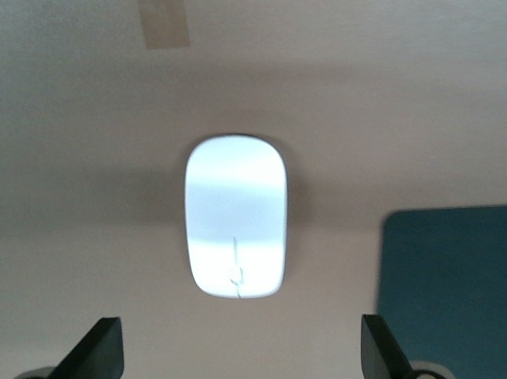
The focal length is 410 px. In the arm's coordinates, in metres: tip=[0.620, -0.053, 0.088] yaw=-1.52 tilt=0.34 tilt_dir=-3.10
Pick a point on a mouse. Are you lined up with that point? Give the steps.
Mouse: at (236, 234)
Spot straight below the gripper: (251, 215)
Error right in the image ≈ -0.011 m
Error up in the image ≈ -0.012 m
Image right, in the arm's axes = (cos(yaw), sin(yaw)) = (cos(-1.52), sin(-1.52)) = (0.051, -0.999)
Image up, in the arm's axes = (-sin(yaw), cos(yaw)) = (0.999, 0.051)
Move = error right × image right + error up × image up = -0.011 × (0.051, -0.999) + (-0.012) × (0.999, 0.051) = (-0.013, 0.010) m
Goal = tip + move = (0.620, -0.053) + (-0.013, 0.010) = (0.607, -0.043) m
Distance to move = √((-0.013)² + 0.010²) = 0.016 m
Lined up (within 0.02 m)? 0.016 < 0.02, so yes
